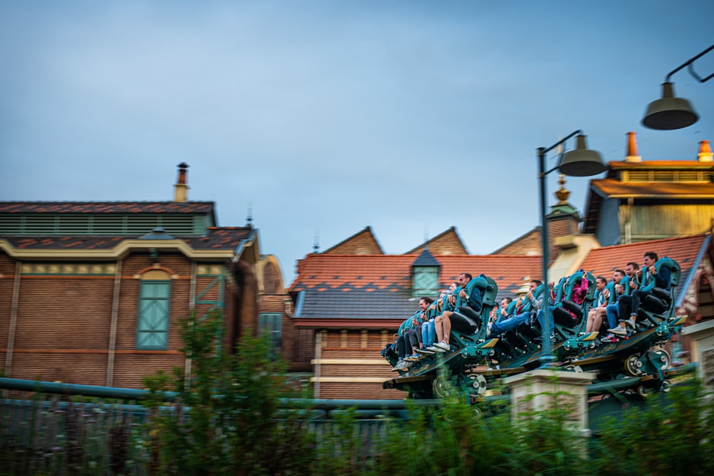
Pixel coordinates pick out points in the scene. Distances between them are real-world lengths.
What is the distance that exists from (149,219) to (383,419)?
19.9 m

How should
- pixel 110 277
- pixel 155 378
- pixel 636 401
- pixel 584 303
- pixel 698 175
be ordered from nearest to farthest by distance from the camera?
pixel 155 378
pixel 636 401
pixel 584 303
pixel 110 277
pixel 698 175

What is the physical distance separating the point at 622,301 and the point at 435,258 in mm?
12802

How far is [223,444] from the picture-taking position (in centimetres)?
636

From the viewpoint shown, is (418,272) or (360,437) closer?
(360,437)

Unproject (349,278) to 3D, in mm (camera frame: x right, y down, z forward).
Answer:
(-248, 1346, 26859)

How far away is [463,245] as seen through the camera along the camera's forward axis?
38219 millimetres

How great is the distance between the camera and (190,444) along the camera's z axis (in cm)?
634

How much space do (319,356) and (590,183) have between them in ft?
46.0

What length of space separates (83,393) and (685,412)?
17.1 feet

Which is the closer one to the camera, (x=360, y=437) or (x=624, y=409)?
(x=360, y=437)

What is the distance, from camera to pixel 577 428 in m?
7.21

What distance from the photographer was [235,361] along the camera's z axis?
21.5 ft

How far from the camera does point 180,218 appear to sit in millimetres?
25969

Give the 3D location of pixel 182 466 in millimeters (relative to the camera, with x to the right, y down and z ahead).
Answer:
(-1348, 1764, 6273)

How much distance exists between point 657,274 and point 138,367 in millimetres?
14597

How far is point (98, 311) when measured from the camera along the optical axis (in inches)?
933

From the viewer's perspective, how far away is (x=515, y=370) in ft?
53.7

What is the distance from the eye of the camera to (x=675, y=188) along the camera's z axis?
1211 inches

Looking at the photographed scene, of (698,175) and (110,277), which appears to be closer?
(110,277)

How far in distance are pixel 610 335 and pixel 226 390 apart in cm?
1144

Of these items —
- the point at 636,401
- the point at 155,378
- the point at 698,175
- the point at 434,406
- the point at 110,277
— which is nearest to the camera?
the point at 155,378

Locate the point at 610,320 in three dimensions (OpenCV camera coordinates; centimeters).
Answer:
(497, 161, 1591)
